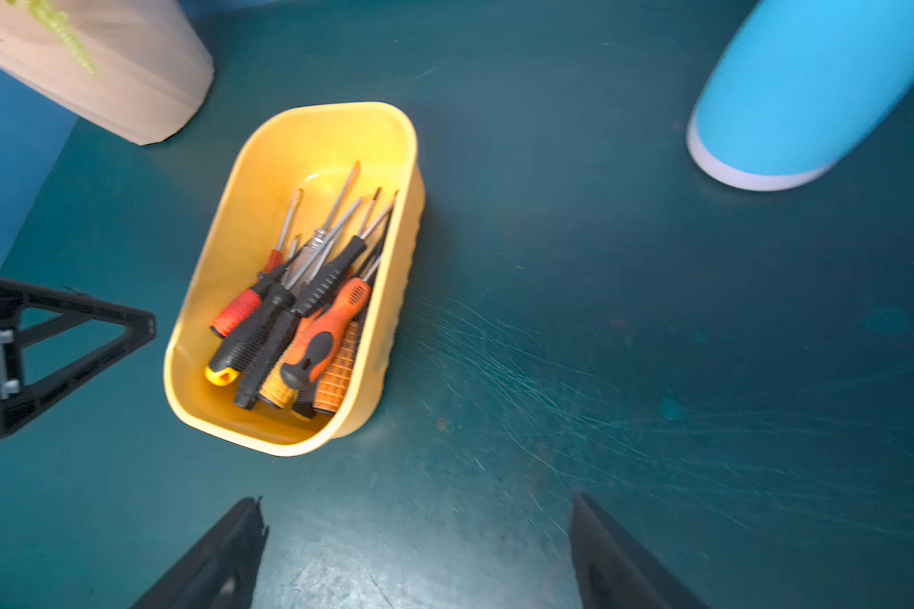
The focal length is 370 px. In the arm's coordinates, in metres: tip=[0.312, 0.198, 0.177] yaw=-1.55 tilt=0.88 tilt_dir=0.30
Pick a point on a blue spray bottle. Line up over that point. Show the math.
Blue spray bottle: at (796, 98)
Where the gripper would land: (488, 500)
Offset right in the image ≈ 0.179 m
Offset up in the image ≈ 0.183 m
Image right, in the arm's axes = (cos(yaw), sin(yaw)) = (cos(-1.55), sin(-1.55)) = (0.021, -1.000)
Image up, in the arm's axes = (-sin(yaw), cos(yaw)) = (1.000, 0.021)
Move = offset right × image right + offset up × image up = 0.179 × (0.021, -1.000) + 0.183 × (1.000, 0.021) = (0.187, -0.175) m
Goal = tip + move = (0.312, 0.198) + (0.187, -0.175) = (0.499, 0.023) m
Length of the move = √(0.187² + (-0.175)²) = 0.256 m
Lined up to begin with (within 0.02 m)? 0.256 ≥ 0.02, so no
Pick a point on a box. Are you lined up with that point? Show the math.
Box: at (233, 230)
Where the gripper would land: (488, 500)
Offset right in the image ≈ -0.196 m
Offset up in the image ≈ 0.196 m
Image right, in the arm's axes = (cos(yaw), sin(yaw)) = (cos(-1.55), sin(-1.55)) = (0.021, -1.000)
Image up, in the arm's axes = (-sin(yaw), cos(yaw)) = (1.000, 0.021)
Move = offset right × image right + offset up × image up = -0.196 × (0.021, -1.000) + 0.196 × (1.000, 0.021) = (0.192, 0.200) m
Goal = tip + move = (0.312, 0.198) + (0.192, 0.200) = (0.504, 0.398) m
Length of the move = √(0.192² + 0.200²) = 0.277 m
Lined up (within 0.02 m)? 0.277 ≥ 0.02, so no
